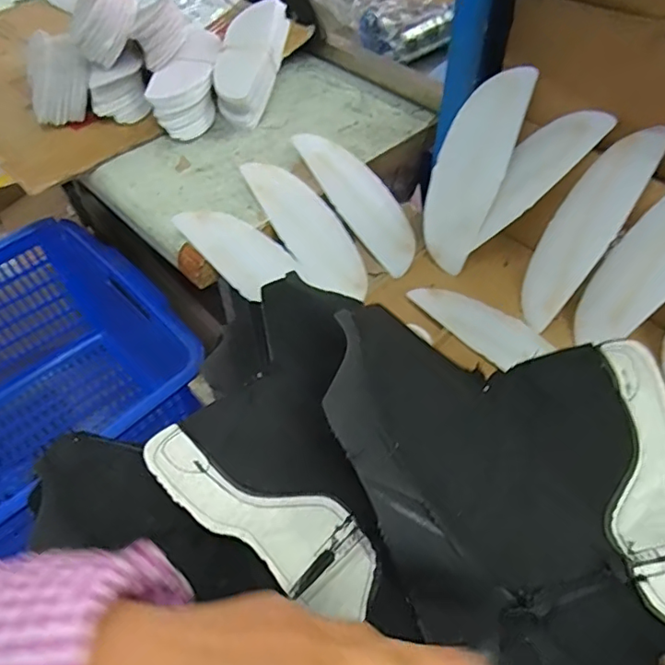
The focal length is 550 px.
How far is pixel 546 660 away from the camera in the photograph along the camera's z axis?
11.10 inches

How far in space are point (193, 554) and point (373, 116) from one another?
0.621m

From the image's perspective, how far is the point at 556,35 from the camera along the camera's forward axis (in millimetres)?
543

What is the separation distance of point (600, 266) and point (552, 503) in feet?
1.114

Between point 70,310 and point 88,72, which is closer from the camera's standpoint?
point 88,72

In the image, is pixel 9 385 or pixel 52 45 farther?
pixel 9 385

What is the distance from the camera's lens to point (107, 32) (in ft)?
2.309

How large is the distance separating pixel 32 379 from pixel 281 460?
768 millimetres

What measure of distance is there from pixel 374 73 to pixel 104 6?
0.375 m

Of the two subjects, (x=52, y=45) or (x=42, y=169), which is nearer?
(x=42, y=169)

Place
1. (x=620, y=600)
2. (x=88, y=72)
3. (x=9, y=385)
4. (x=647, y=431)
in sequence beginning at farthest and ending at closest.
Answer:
(x=9, y=385) > (x=88, y=72) > (x=647, y=431) > (x=620, y=600)

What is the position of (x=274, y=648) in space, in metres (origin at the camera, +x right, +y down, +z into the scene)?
(-0.023, 0.127, 0.219)

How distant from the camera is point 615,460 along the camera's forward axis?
0.324 meters

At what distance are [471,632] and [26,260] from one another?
0.833 metres

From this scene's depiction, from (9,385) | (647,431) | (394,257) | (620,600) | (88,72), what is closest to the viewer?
(620,600)

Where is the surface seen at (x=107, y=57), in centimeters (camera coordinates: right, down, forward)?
(-29.6, -36.1, 71.8)

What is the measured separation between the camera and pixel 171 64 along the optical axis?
2.392 feet

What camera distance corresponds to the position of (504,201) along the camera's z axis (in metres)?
0.603

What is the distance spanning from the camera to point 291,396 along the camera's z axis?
15.14 inches

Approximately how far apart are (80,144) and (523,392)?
657 millimetres

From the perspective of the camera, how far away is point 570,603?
0.287 meters

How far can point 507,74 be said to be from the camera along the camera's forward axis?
555mm

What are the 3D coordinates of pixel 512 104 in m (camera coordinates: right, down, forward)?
(0.186, -0.236, 0.566)
